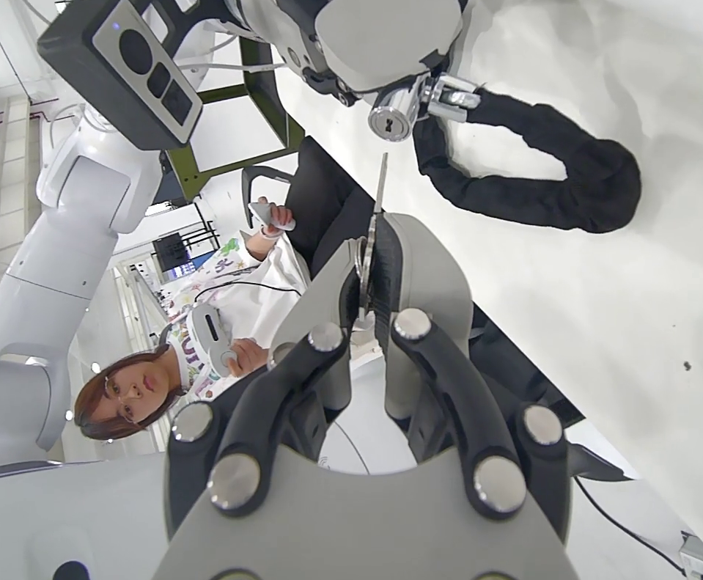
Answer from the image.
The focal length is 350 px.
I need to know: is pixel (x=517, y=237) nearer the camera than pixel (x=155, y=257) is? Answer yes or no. Yes.
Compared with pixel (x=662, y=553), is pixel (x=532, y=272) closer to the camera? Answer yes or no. Yes.
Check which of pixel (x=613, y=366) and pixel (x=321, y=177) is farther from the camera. pixel (x=321, y=177)
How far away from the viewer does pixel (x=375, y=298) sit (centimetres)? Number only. 12.0
